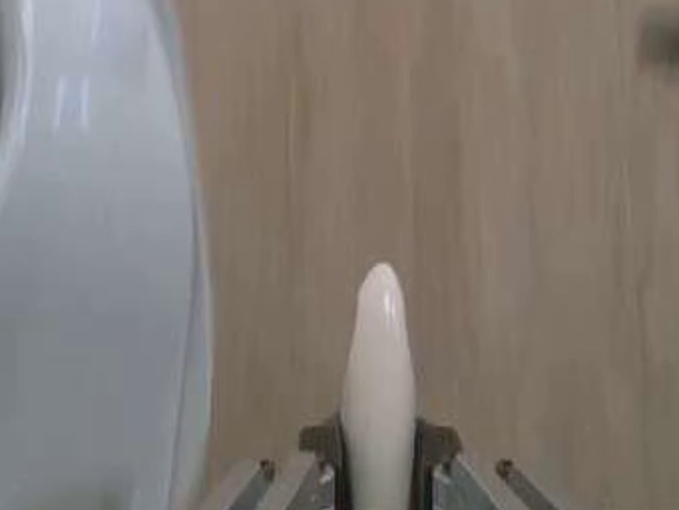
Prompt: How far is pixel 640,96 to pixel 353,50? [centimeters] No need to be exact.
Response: 25

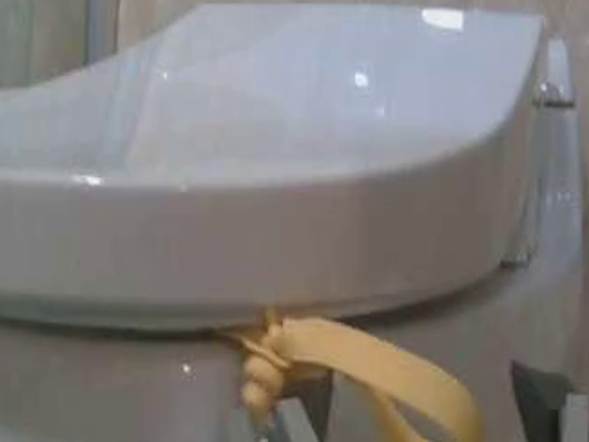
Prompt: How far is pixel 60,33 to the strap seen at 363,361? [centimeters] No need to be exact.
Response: 96

